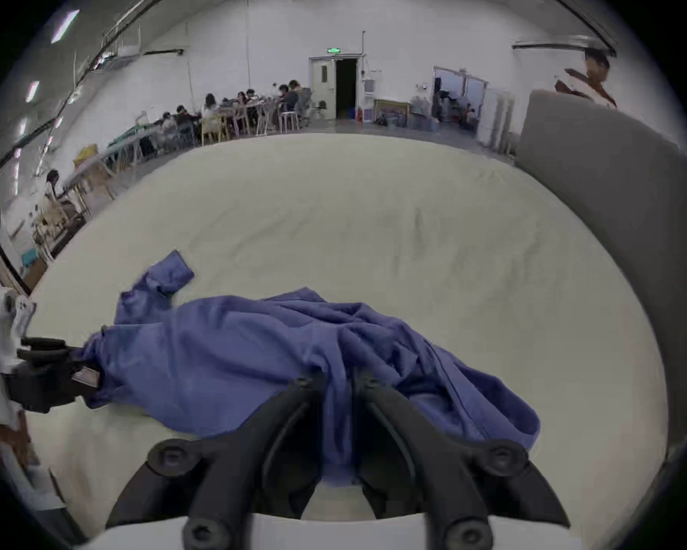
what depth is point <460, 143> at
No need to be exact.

4.3 m

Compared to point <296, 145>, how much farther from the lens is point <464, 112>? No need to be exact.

4.4 m

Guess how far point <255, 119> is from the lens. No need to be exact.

4.1 m

